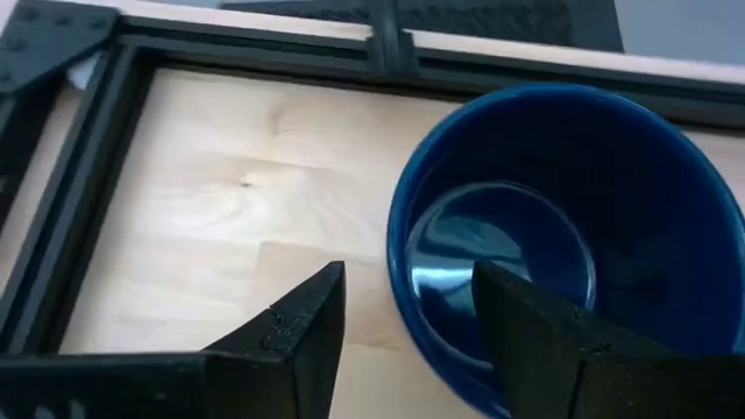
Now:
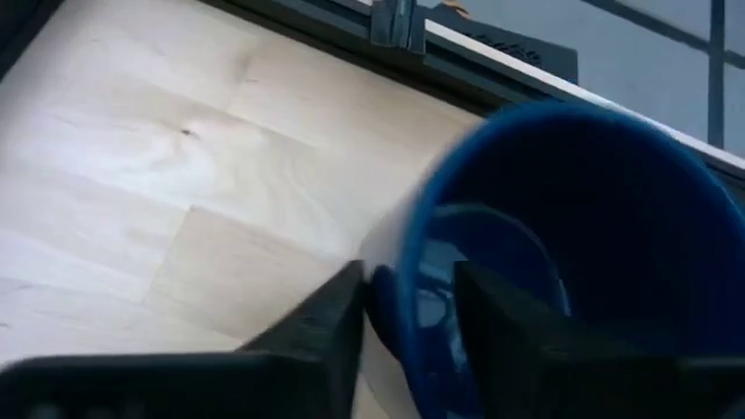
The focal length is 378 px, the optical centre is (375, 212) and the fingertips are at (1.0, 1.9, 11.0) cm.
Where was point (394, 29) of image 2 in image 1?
[387, 56]
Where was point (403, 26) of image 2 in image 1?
[394, 50]
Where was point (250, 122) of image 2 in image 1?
[293, 164]
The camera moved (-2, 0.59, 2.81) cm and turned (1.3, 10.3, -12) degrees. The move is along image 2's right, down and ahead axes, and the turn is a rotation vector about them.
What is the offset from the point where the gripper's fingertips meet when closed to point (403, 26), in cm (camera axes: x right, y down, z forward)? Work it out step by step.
Match in image 1: (394, 50)
Lens distortion: small
Without the rotation = (394, 50) rotated by (-1.3, -10.3, 12) degrees = (359, 60)
Shift in x = 359 - 403 = -44 px
Pixels from centre = 359 - 375 = -16 px
Depth = (focal length * move right - pixels from centre * move ahead) / shift = (378 * (-2) - (-16) * 2.81) / (-44) = (-756 - (-44.96)) / (-44) = -711.04 / (-44) = 16.2 cm
Right of the camera = (x - centre x) * depth / focal length = (403 - 375) * 16.2 / 378 = 1.2 cm
Down from the camera = (y - centre y) * depth / focal length = (26 - 212) * 16.2 / 378 = -8.0 cm
From the fingertips = (right, down, depth) - fingertips = (1.2, -8.0, 16.2) - (1.0, 1.9, 11.0) = (0.2, -9.9, 5.2) cm
Between the fingers? no
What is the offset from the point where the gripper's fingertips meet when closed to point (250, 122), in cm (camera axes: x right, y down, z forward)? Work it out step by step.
Match in image 1: (293, 164)
Lens distortion: small
Without the rotation = (293, 164) rotated by (-1.3, -10.3, 12) degrees = (231, 146)
Shift in y = 146 - 122 = 24 px
Pixels from centre = 146 - 212 = -66 px
Depth = (focal length * move down - pixels from centre * move ahead) / shift = (378 * 0.59 - (-66) * 2.81) / 24 = (223.02 - (-185.46)) / 24 = 408.48 / 24 = 17.0 cm
Right of the camera = (x - centre x) * depth / focal length = (250 - 375) * 17.0 / 378 = -5.6 cm
Down from the camera = (y - centre y) * depth / focal length = (122 - 212) * 17.0 / 378 = -4.0 cm
From the fingertips = (right, down, depth) - fingertips = (-5.6, -4.0, 17.0) - (1.0, 1.9, 11.0) = (-6.6, -5.9, 6.0) cm
Between the fingers? no
